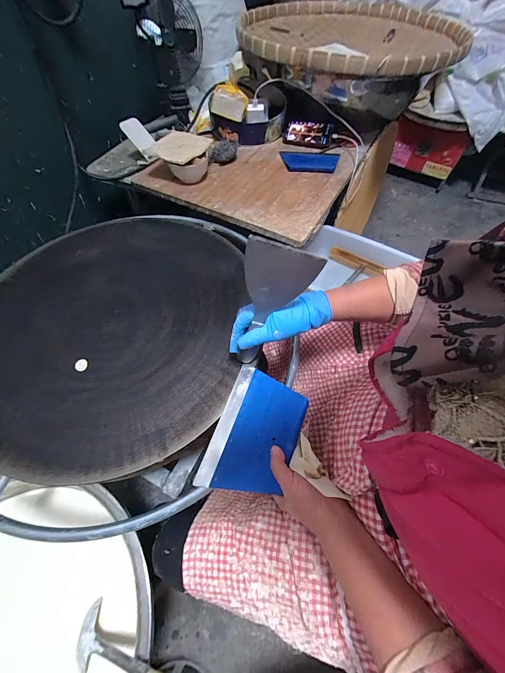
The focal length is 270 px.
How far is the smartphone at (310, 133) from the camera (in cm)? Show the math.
Edges: (285, 131), (332, 138)
Actual size across the line of sight: about 15.9 cm
Size in the image = sqrt((332 - 285)^2 + (138 - 131)^2) = 48 px
Depth = focal length * actual size / size in the image = 270 * 15.9 / 48 = 89.4 cm
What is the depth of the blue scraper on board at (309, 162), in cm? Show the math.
Edges: (280, 157), (339, 160)
Actual size across the line of sight: about 18.5 cm
Size in the image = sqrt((339 - 280)^2 + (160 - 157)^2) = 59 px
Depth = focal length * actual size / size in the image = 270 * 18.5 / 59 = 84.7 cm
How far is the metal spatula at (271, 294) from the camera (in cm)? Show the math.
Edges: (287, 245), (246, 363)
Actual size across the line of sight: about 18.1 cm
Size in the image = sqrt((287 - 246)^2 + (363 - 245)^2) = 125 px
Depth = focal length * actual size / size in the image = 270 * 18.1 / 125 = 39.1 cm
